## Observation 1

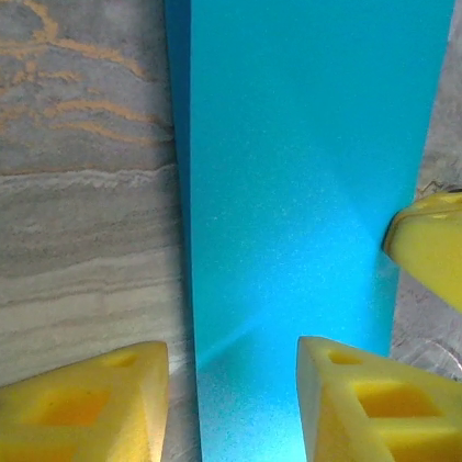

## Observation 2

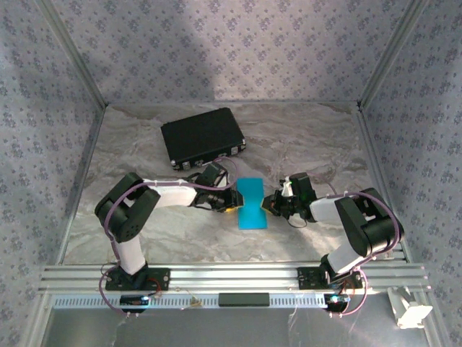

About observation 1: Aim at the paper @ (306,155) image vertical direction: up
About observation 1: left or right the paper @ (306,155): right
